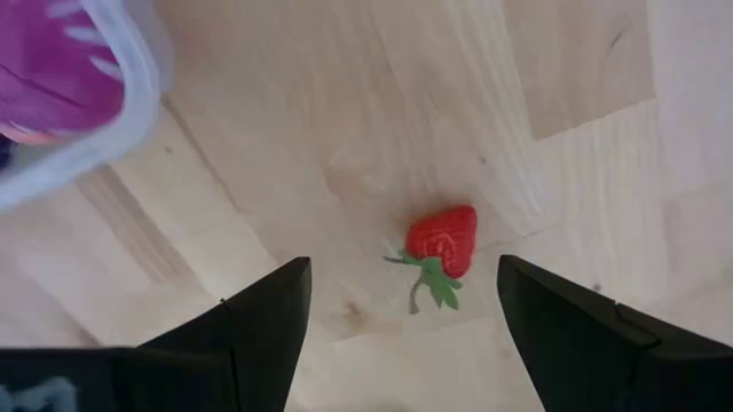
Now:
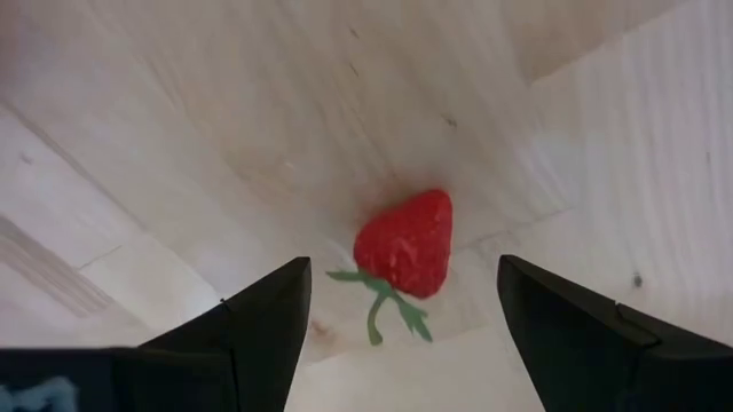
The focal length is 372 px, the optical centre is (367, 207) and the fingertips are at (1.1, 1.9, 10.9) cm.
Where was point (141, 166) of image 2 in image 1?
[255, 164]
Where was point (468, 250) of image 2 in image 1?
[482, 253]
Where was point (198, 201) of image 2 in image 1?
[290, 196]
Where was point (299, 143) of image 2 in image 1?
[377, 162]
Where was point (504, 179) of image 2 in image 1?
[512, 202]
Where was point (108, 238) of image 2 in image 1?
[208, 217]
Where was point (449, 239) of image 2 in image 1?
[473, 240]
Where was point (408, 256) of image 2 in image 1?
[450, 246]
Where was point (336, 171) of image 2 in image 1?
[399, 184]
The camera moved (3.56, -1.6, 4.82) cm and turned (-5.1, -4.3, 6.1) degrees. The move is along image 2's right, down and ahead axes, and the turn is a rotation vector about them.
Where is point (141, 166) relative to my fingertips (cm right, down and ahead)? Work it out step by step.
Match in image 1: (255, 164)
Lens distortion: small
Corrected for the turn = (255, 164) rotated by (5.1, 4.3, -6.1) degrees = (278, 142)
Disparity in x = 278 - 141 = 137 px
Pixels from centre = 278 - 367 = -89 px
Depth = (focal length * move right - pixels from centre * move ahead) / disparity = (372 * 3.56 - (-89) * 4.82) / 137 = (1324.32 - (-428.98)) / 137 = 1753.3 / 137 = 12.8 cm
Right of the camera = (x - centre x) * depth / focal length = (141 - 367) * 12.8 / 372 = -7.8 cm
Down from the camera = (y - centre y) * depth / focal length = (166 - 207) * 12.8 / 372 = -1.4 cm
Offset = (right, down, depth) - fingertips = (-7.8, -1.4, 12.8) - (1.1, 1.9, 10.9) = (-8.9, -3.3, 1.9) cm
Between the fingers? no
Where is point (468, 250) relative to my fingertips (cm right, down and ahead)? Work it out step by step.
Match in image 1: (482, 253)
Lens distortion: small
Corrected for the turn = (482, 253) rotated by (5.1, 4.3, -6.1) degrees = (515, 206)
Disparity in x = 515 - 468 = 47 px
Pixels from centre = 515 - 367 = 148 px
Depth = (focal length * move right - pixels from centre * move ahead) / disparity = (372 * 3.56 - 148 * 4.82) / 47 = (1324.32 - 713.36) / 47 = 610.96 / 47 = 13.0 cm
Right of the camera = (x - centre x) * depth / focal length = (468 - 367) * 13.0 / 372 = 3.5 cm
Down from the camera = (y - centre y) * depth / focal length = (250 - 207) * 13.0 / 372 = 1.5 cm
Offset = (right, down, depth) - fingertips = (3.5, 1.5, 13.0) - (1.1, 1.9, 10.9) = (2.4, -0.4, 2.1) cm
Between the fingers? no
